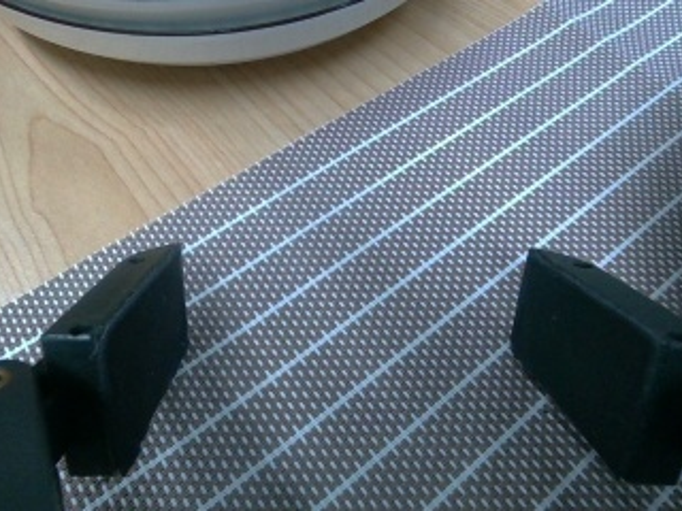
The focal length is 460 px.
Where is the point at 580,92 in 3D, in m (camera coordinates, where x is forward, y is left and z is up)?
(0.148, -0.073, 0.050)

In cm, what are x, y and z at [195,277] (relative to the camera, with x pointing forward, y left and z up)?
(10.9, 3.5, -0.5)

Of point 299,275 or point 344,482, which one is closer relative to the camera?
point 344,482

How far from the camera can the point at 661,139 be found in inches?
5.55

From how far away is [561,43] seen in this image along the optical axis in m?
0.159

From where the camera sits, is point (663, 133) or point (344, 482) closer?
point (344, 482)

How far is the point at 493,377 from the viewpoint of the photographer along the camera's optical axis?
10.3cm

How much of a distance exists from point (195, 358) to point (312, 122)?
0.247ft

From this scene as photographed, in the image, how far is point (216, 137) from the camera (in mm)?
130

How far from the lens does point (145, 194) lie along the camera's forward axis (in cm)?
11.9

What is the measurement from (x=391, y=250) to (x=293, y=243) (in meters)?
0.024

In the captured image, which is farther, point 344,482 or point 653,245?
point 653,245

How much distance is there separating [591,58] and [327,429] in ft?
0.472

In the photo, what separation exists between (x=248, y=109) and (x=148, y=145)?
31 mm

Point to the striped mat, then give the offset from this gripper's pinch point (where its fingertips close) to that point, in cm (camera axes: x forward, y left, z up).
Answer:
(408, 277), offset (0.0, -1.6, 0.3)

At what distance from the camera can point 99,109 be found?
132 millimetres

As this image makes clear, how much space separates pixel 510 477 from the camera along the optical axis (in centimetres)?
9.4

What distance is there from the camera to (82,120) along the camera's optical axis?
0.426 feet
